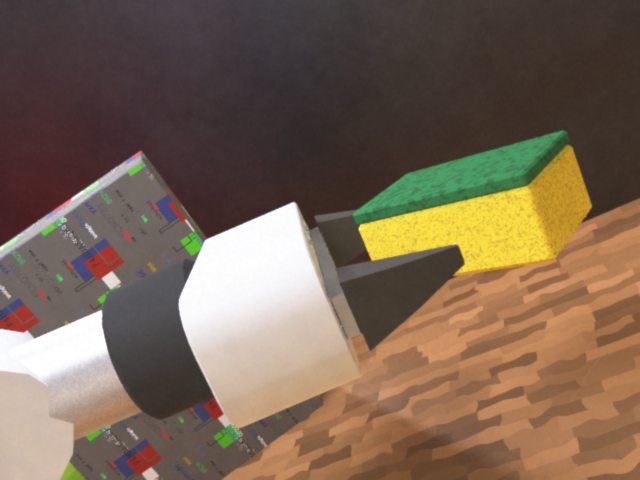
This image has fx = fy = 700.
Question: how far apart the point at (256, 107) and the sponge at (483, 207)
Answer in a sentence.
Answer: The sponge at (483, 207) lies at a distance from the point at (256, 107) of about 48.7 centimetres.

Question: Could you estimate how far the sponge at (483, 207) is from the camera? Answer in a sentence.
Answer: The sponge at (483, 207) sits 28.0 centimetres from the camera.

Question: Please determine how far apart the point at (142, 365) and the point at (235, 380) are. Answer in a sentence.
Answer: From the point at (142, 365) to the point at (235, 380) it is 5.7 centimetres.

